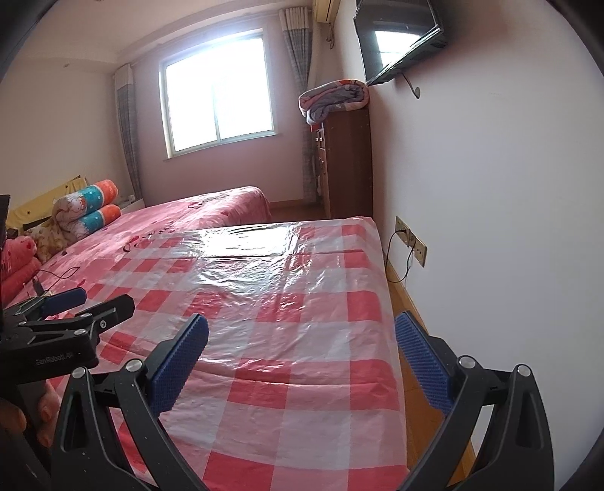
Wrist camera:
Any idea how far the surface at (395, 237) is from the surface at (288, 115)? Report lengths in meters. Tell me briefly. Around 1.9 metres, point to point.
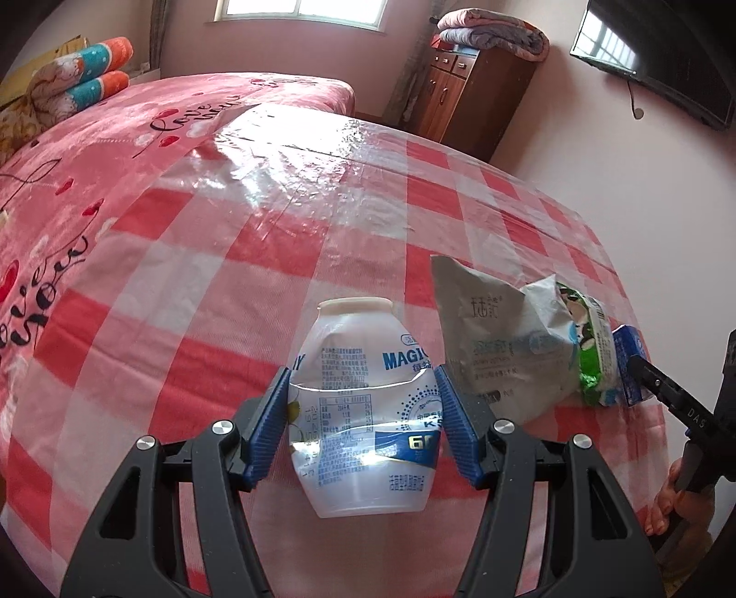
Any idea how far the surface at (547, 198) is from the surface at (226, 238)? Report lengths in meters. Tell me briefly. Around 0.5 metres, point to point.
